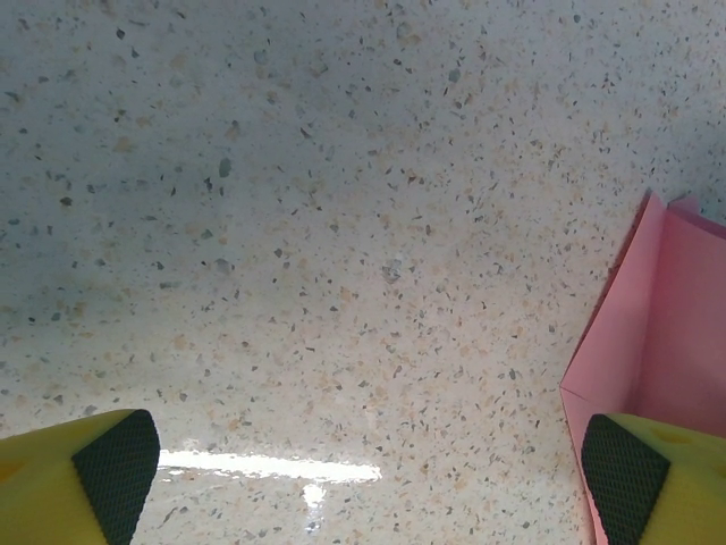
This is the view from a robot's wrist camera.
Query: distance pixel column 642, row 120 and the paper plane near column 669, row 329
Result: 10cm
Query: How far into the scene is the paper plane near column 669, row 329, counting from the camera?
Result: 20cm
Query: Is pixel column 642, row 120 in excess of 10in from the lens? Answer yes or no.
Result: No
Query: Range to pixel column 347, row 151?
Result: 14cm
